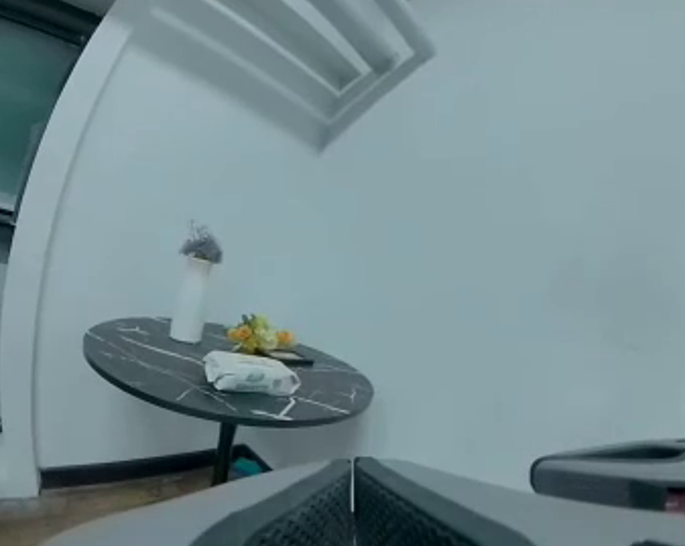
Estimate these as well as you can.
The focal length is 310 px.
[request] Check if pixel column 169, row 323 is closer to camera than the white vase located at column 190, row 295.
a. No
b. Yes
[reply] a
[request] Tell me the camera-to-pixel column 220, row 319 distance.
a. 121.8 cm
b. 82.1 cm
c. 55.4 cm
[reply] a
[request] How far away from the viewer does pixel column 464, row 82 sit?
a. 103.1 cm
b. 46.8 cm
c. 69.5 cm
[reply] a
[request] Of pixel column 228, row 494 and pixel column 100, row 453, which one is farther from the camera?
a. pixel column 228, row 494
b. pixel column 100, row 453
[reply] b
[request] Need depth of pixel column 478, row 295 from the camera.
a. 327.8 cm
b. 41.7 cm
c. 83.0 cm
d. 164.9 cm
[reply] c
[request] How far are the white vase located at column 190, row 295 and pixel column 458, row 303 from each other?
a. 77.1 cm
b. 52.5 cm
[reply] a
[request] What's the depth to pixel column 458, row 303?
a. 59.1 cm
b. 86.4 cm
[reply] b
